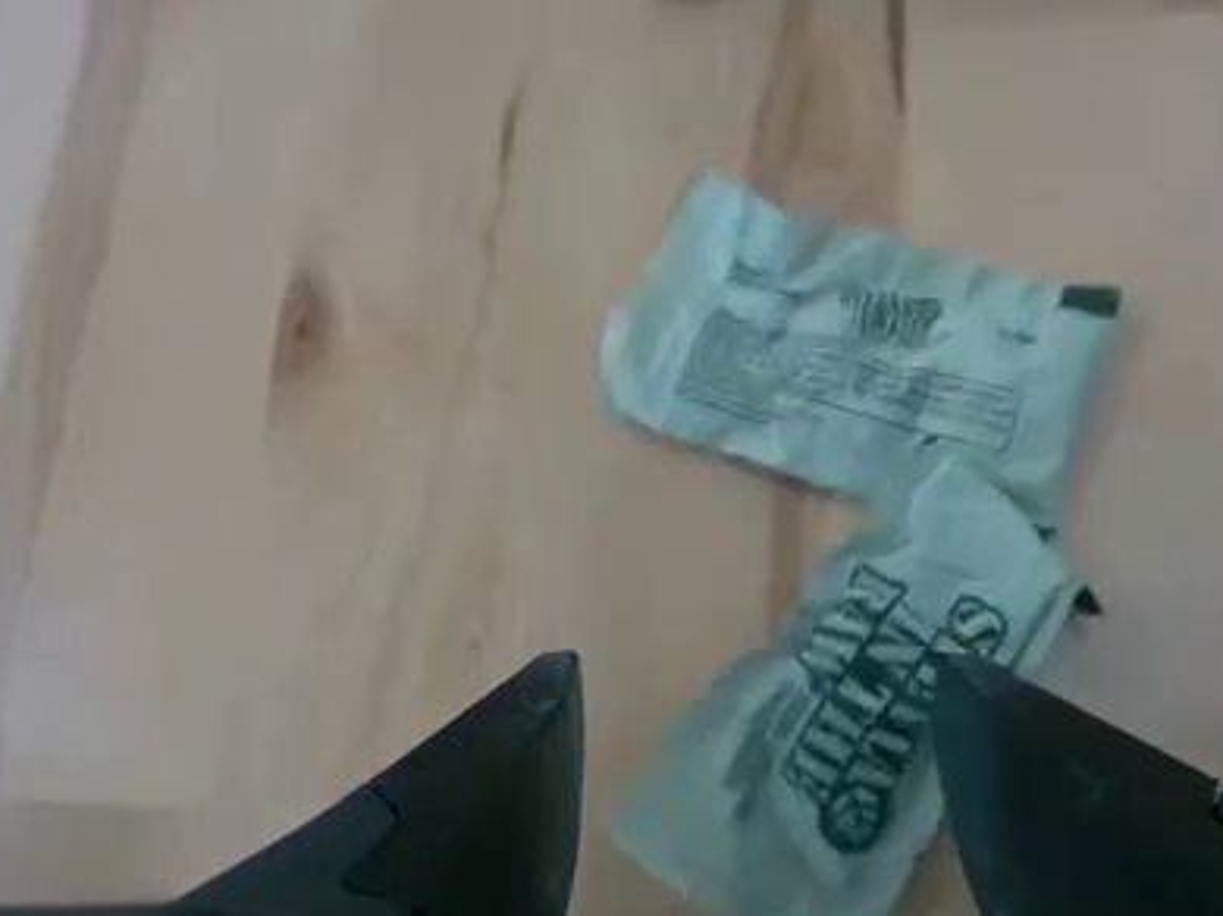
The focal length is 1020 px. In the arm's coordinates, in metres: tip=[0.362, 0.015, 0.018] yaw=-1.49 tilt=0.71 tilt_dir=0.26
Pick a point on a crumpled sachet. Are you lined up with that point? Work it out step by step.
Crumpled sachet: pixel (835, 745)
Where the gripper would land if lowered vertically: (768, 708)
Gap right in the image ≈ 0.007 m
Gap up in the image ≈ -0.004 m
Image right, in the arm's axes = (cos(yaw), sin(yaw)) = (cos(-1.49), sin(-1.49)) = (0.081, -0.997)
Image up, in the arm's axes = (-sin(yaw), cos(yaw)) = (0.997, 0.081)
Move = gap right × image right + gap up × image up = 0.007 × (0.081, -0.997) + (-0.004) × (0.997, 0.081) = (-0.003, -0.007) m
Target = tip + move = (0.362, 0.015) + (-0.003, -0.007) = (0.359, 0.008) m
Length of the move = √((-0.003)² + (-0.007)²) = 0.008 m
Lined up (within 0.02 m)? 0.008 < 0.02, so yes
